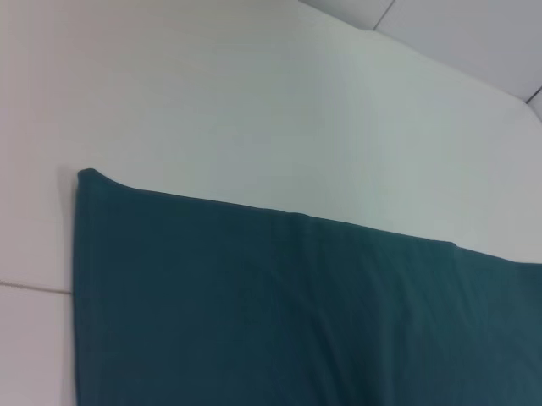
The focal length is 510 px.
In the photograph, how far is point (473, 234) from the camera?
0.575 metres

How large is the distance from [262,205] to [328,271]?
7.7 centimetres

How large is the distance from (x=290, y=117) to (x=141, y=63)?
0.524 ft

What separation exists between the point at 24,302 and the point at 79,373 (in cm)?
5.0

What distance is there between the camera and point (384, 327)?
40.2 centimetres

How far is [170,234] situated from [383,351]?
0.583ft

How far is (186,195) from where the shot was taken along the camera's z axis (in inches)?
15.56

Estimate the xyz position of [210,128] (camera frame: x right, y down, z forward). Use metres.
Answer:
(-0.050, -0.070, 0.467)

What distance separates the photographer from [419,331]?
0.423 metres

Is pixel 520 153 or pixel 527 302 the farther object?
pixel 520 153

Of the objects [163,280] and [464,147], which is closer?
[163,280]

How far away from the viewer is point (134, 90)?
449mm

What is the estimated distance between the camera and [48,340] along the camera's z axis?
278mm

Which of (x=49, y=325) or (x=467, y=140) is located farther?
(x=467, y=140)

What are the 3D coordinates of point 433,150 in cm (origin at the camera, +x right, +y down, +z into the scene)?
(21.4, -7.2, 66.3)

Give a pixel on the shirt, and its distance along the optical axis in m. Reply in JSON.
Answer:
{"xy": [255, 314], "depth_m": 0.352}

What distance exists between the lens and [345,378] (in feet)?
1.157

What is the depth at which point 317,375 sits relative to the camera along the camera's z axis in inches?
13.49
